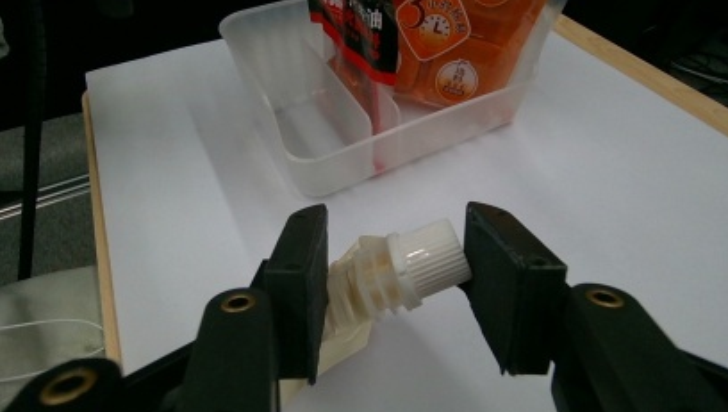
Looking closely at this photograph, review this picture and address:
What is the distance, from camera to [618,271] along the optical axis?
0.862 ft

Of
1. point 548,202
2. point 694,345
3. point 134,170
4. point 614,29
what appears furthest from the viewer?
point 614,29

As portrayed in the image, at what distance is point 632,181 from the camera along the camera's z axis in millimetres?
314

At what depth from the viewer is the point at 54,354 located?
271 mm

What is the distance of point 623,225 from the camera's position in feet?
0.941

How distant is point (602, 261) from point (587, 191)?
0.065 metres

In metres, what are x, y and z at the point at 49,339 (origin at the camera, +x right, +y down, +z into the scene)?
(-0.226, 0.096, 0.275)

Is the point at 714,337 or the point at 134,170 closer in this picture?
the point at 714,337

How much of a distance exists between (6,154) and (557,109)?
1.636 metres

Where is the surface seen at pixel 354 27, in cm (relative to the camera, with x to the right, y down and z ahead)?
(-0.7, -12.0, 26.1)

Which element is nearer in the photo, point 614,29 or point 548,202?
point 548,202

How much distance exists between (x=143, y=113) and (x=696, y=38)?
6.435ft

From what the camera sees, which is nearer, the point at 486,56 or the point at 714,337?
the point at 714,337

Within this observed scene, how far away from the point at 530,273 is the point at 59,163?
1591 mm

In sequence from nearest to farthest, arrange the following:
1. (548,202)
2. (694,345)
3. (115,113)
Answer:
(694,345)
(548,202)
(115,113)

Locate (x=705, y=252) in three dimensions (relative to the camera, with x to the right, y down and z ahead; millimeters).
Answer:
(241, 33, 272)

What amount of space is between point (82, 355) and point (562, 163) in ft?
1.306

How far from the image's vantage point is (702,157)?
1.078ft

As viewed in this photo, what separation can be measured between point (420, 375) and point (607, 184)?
21.9 cm

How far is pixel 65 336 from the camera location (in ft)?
0.919

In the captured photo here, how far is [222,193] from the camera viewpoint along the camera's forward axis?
31.2 centimetres

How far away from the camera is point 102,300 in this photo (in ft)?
0.854

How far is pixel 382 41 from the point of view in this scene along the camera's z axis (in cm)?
24.2
